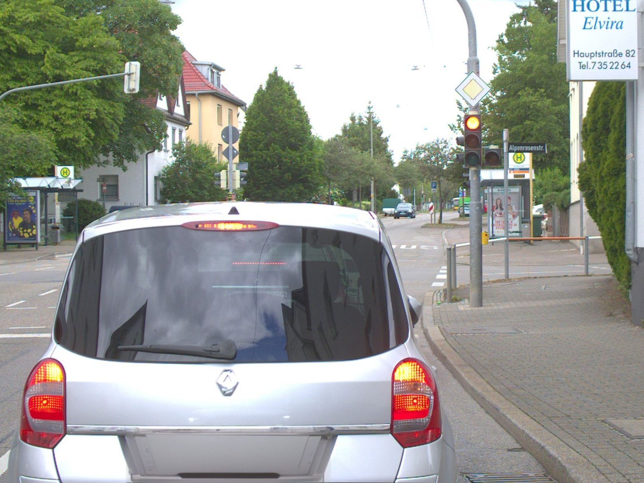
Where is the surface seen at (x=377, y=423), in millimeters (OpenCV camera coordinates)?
(192, 625, 4773)

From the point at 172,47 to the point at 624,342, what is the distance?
5585 cm

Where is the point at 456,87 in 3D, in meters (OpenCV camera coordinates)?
(2.05, -2.32, 21.06)

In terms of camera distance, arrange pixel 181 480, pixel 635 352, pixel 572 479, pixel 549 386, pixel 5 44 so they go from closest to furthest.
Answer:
pixel 181 480, pixel 572 479, pixel 549 386, pixel 635 352, pixel 5 44

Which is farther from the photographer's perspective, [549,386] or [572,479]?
[549,386]

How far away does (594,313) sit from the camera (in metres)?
19.4

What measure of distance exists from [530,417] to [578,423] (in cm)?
40

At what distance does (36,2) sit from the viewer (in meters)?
63.8

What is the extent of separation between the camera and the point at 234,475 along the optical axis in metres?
4.73

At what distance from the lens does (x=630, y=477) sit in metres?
7.64

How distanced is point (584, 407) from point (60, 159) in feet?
173

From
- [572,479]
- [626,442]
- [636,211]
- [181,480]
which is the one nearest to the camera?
[181,480]

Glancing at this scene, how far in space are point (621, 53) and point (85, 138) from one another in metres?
50.2

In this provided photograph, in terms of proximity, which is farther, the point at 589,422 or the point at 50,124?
the point at 50,124

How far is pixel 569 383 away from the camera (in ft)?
38.7

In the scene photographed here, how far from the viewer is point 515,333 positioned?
16.6m

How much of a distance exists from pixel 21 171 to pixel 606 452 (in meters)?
43.9

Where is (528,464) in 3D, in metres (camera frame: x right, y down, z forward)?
(1.27, 1.36, 8.52)

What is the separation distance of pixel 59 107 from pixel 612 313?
151ft

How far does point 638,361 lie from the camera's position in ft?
43.0

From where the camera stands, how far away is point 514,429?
9.72 m

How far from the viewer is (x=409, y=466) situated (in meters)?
4.78

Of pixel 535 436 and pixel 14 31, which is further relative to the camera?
pixel 14 31
